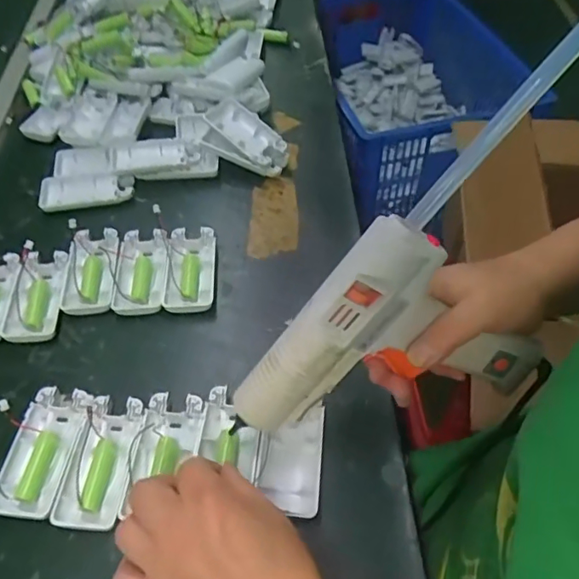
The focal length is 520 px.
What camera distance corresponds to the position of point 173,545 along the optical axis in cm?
29.3

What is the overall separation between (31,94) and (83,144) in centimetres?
15.8

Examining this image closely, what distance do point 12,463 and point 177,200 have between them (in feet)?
0.995

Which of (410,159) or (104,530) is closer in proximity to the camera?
(104,530)

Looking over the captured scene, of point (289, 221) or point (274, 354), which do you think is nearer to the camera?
point (274, 354)

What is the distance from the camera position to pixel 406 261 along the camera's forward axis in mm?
304

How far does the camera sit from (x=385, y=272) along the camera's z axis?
0.307 metres

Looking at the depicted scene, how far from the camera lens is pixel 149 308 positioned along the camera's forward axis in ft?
1.547

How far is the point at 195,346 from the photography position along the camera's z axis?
46.1cm

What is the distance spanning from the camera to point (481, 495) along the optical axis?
382 mm

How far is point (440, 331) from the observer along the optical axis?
32.7 cm

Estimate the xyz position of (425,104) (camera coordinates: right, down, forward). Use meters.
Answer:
(0.442, -0.602, 1.704)

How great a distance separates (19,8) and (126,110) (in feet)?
1.824

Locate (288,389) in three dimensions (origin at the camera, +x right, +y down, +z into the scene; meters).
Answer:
(-0.001, 0.066, 0.344)

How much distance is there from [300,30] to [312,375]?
0.637m

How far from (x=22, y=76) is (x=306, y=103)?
382mm

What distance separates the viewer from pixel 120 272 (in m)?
0.489

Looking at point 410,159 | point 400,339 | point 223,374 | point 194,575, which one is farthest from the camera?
point 410,159

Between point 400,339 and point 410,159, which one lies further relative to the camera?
point 410,159

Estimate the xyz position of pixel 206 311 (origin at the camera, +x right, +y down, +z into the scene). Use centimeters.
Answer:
(-7.6, 2.0, 47.8)

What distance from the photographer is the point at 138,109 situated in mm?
647

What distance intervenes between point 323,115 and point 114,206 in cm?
27.4

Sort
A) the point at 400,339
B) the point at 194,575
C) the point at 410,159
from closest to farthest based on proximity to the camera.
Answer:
the point at 194,575, the point at 400,339, the point at 410,159
